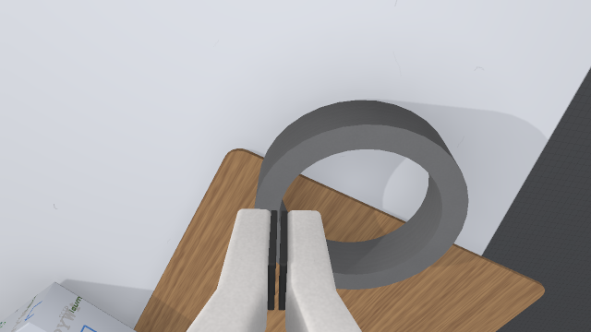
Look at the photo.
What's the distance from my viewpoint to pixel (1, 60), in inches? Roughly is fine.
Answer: 7 inches
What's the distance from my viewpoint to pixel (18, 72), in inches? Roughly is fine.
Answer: 7 inches
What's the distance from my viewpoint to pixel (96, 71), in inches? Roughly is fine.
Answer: 7 inches
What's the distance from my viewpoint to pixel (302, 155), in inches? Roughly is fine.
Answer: 7 inches
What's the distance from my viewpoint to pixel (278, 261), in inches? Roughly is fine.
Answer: 8 inches
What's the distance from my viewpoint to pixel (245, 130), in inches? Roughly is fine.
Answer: 8 inches
